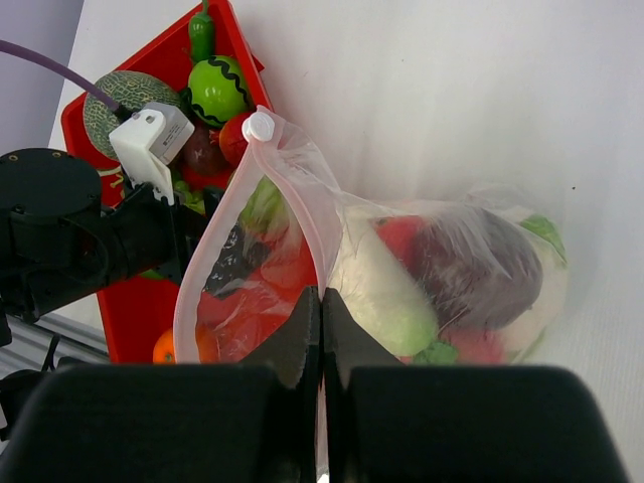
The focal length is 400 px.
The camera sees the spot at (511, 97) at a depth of 401mm.
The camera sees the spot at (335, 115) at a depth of 474mm.
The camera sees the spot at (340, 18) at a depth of 487mm.
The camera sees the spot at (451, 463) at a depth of 30mm.
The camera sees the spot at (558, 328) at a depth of 362mm.
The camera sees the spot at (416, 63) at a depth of 444mm.
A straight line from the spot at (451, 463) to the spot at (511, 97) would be 447mm long.
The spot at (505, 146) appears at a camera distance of 398mm.
